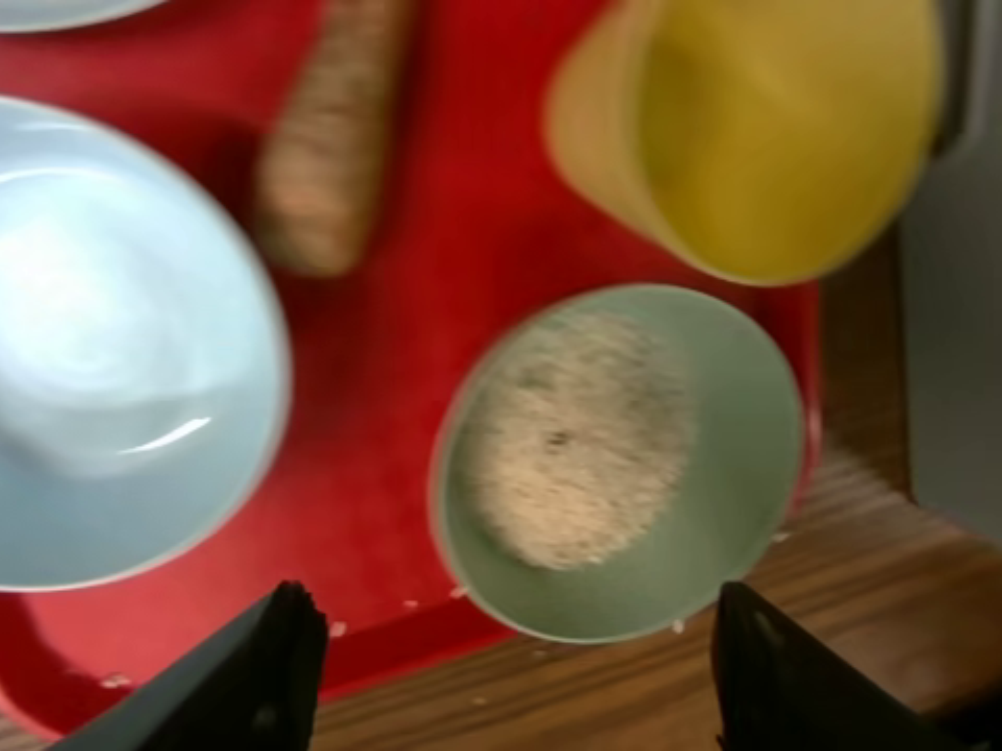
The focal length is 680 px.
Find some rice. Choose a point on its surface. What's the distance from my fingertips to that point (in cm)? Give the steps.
Where the fingertips would meet: at (511, 617), depth ≈ 9.5 cm
Rice: at (581, 426), depth ≈ 23.3 cm
Ahead = object depth − fingertip depth = 23.3 − 9.5 = 13.8 cm
Right of the fingertips ≈ 2.2 cm
Down from the fingertips ≈ -1.7 cm
Distance = √(ahead² + right² + down²) = √(13.8² + 2.2² + (-1.7)²) = 14.1 cm
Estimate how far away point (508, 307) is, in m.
0.225
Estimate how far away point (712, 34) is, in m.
0.192
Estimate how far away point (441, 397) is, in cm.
22.9
